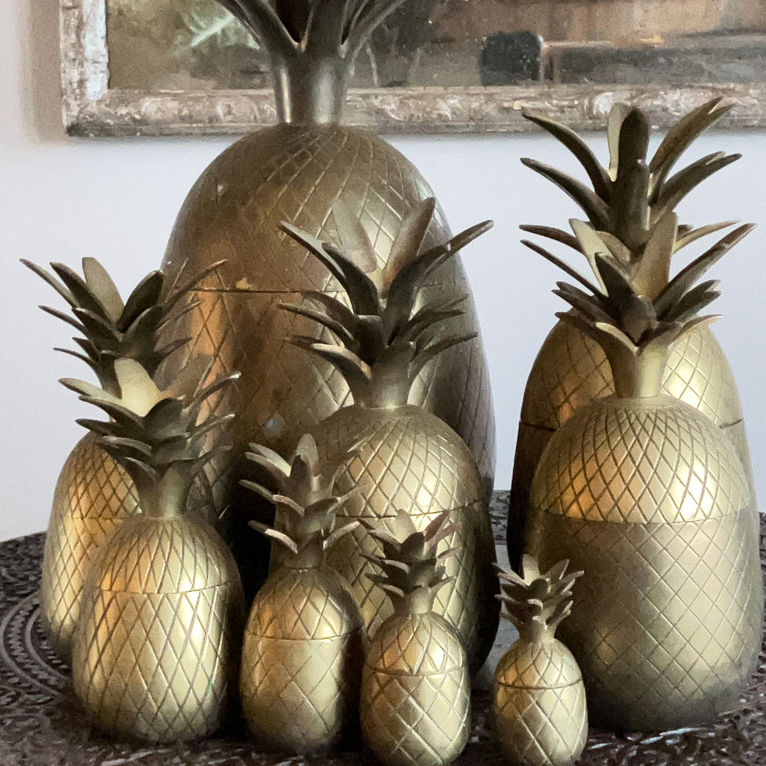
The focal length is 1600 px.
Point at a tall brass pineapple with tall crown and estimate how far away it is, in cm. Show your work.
Location: (650, 512)
Edges: (604, 240), (669, 727)
Apparent size = √((669 − 604)² + (727 − 240)²) = 491 px
Physical size ≈ 25.0 cm
Depth = focal length × physical size / apparent size = 1600 × 25.0 / 491 = 81.5 cm
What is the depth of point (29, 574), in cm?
110.4
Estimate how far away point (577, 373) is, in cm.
90.7
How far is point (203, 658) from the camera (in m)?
0.803
